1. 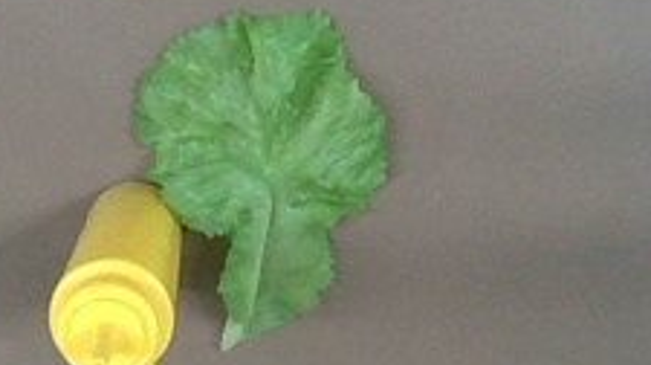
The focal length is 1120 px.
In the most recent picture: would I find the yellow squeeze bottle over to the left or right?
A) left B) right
A
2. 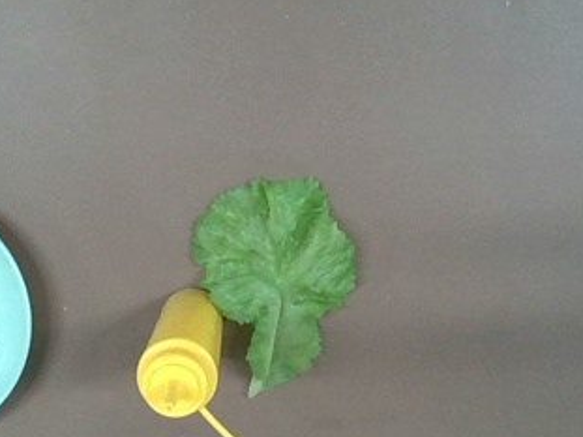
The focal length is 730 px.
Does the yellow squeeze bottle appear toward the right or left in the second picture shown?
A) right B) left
B
